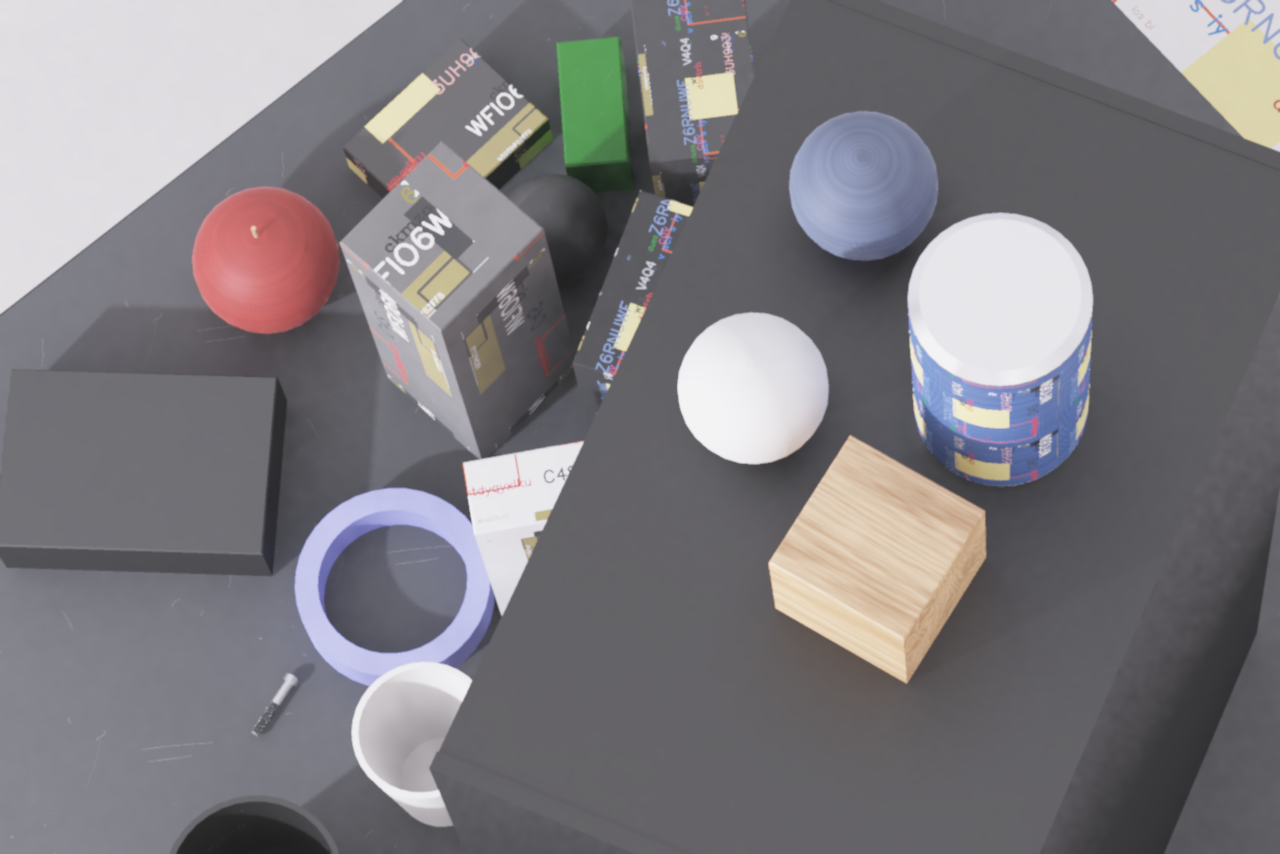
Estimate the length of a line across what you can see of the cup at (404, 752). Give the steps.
Real size ≈ 7.1 cm
Opposite edges: (398, 803), (417, 663)
Apparent size = √((417 - 398)² + (803 - 663)²) = 141 px
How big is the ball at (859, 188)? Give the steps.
Real size ≈ 5.6 cm
Opposite edges: (811, 238), (915, 133)
Apparent size = √((915 - 811)² + (238 - 133)²) = 148 px
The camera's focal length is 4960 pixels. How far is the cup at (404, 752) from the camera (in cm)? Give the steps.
Distance = focal length · real size / apparent size = 4960 · 7.1 / 141 = 249.8 cm
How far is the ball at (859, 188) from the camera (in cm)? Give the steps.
Distance = focal length · real size / apparent size = 4960 · 5.6 / 148 = 187.7 cm
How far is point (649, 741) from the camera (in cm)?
185.7
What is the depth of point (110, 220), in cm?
313.0
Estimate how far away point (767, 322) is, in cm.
185.6
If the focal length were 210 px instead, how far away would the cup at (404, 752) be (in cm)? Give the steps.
Distance = focal length · real size / apparent size = 210 · 7.1 / 141 = 10.6 cm
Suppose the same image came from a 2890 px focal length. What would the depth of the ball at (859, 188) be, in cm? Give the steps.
Distance = focal length · real size / apparent size = 2890 · 5.6 / 148 = 109.4 cm
